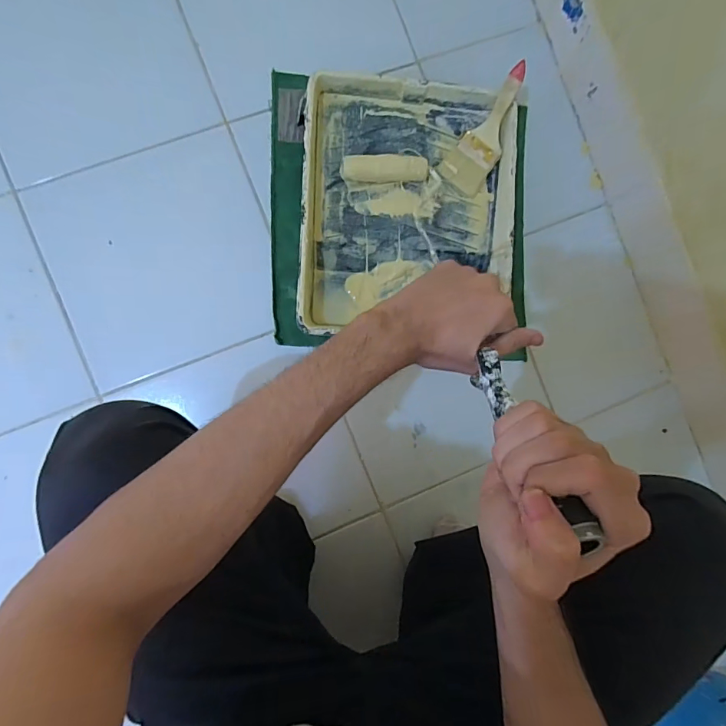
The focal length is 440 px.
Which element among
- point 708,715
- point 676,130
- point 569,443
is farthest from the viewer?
point 708,715

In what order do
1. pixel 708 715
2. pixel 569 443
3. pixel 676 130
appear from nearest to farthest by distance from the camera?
pixel 569 443
pixel 676 130
pixel 708 715

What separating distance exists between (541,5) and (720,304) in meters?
0.512

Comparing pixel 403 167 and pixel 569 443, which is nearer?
pixel 569 443

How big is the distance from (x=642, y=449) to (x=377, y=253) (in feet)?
1.753

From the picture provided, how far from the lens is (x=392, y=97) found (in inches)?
23.23

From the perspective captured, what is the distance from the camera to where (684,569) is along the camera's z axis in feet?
1.183

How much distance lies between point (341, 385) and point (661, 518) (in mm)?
309

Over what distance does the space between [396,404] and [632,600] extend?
0.350 metres

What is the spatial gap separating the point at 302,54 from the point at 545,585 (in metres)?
0.741

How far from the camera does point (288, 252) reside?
624mm

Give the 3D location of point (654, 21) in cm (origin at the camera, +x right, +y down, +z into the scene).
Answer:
(34.2, -40.1, 51.4)

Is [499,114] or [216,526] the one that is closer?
[216,526]

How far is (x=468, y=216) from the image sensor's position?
0.625 meters

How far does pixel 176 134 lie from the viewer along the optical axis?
0.606 m

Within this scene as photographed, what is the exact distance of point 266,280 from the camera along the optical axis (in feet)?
2.067

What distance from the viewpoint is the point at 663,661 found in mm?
360

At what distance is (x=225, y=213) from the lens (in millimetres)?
633

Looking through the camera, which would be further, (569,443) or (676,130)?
(676,130)

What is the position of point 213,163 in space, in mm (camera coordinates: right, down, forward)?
(-211, -282, 618)

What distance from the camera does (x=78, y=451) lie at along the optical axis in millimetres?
296

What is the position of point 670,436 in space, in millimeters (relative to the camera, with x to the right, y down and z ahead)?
(484, 116, 689)

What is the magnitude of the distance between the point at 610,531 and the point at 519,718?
0.175 meters
